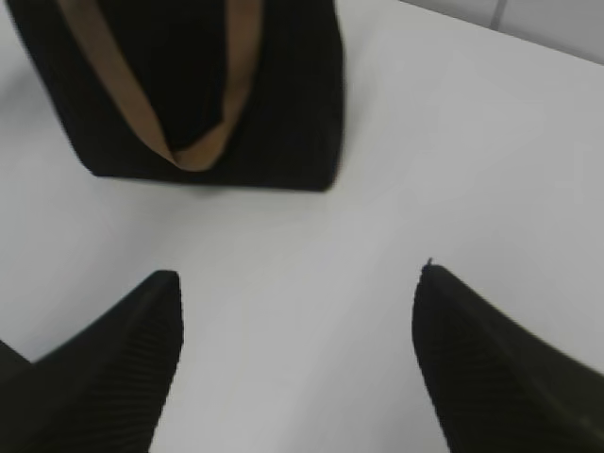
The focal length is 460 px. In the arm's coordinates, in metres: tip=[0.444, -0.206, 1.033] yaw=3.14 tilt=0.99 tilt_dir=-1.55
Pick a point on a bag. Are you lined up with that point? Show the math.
Bag: at (198, 92)
Going straight down, the gripper lands at: (307, 431)
Error right in the image: about -0.078 m
Error up in the image: about 0.229 m
Image right, in the arm's axes = (cos(yaw), sin(yaw)) = (cos(3.14), sin(3.14)) = (-1.000, 0.002)
Image up, in the arm's axes = (-sin(yaw), cos(yaw)) = (-0.002, -1.000)
Move = error right * image right + error up * image up = -0.078 * (-1.000, 0.002) + 0.229 * (-0.002, -1.000) = (0.078, -0.229) m
Goal = tip + move = (0.444, -0.206) + (0.078, -0.229) = (0.522, -0.435) m
Length of the move = sqrt(0.078^2 + (-0.229)^2) = 0.242 m
Lined up (within 0.02 m)? 0.242 >= 0.02, so no
